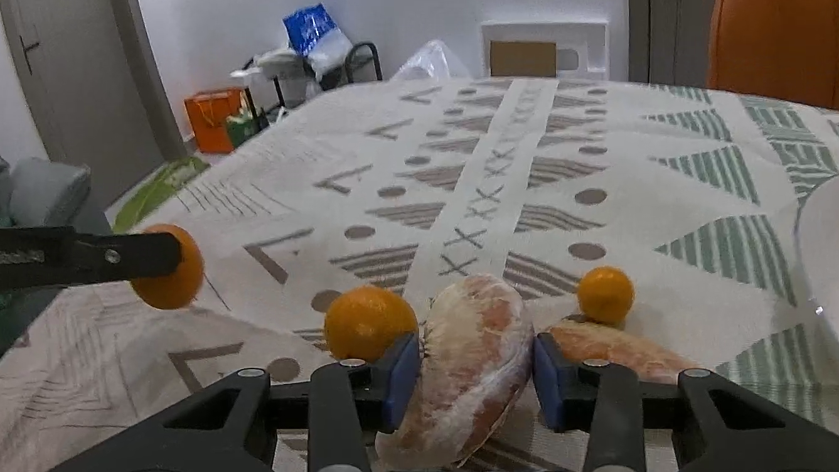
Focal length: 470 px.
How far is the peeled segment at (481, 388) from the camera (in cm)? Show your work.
Physical size ~ 2.6 cm
Endpoints: (422, 363), (513, 402)
Size in pixels = sqrt((513 - 422)**2 + (402 - 363)**2) = 99 px
Depth = focal length * physical size / size in pixels = 470 * 2.6 / 99 = 12.3 cm
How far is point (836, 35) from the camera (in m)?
0.506
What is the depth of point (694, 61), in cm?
140.0
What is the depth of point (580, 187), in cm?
27.4
